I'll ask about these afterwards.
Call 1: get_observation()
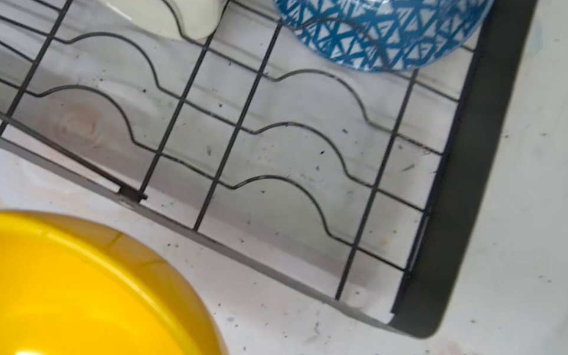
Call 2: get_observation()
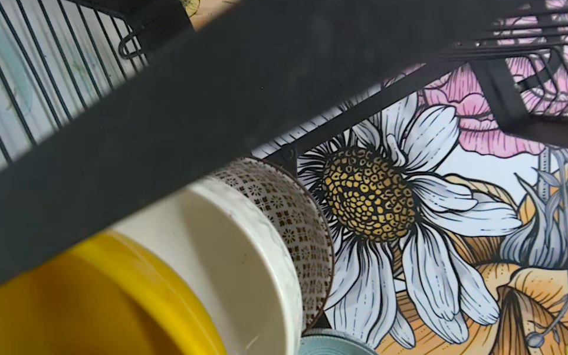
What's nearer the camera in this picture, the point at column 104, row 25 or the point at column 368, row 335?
The point at column 104, row 25.
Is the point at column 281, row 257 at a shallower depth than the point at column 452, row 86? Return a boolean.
True
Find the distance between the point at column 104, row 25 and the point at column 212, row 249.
Roughly 24.7 centimeters.
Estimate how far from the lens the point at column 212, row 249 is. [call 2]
Roughly 14.8 centimeters.
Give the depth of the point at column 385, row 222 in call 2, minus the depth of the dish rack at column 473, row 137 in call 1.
18.9 centimeters.
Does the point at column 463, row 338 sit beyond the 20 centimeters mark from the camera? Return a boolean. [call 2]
True
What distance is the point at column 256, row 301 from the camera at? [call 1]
Roughly 24.2 centimeters.
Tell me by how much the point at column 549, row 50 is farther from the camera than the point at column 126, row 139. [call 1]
Roughly 7.1 centimeters.
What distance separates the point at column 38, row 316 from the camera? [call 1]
Roughly 11.1 centimeters.
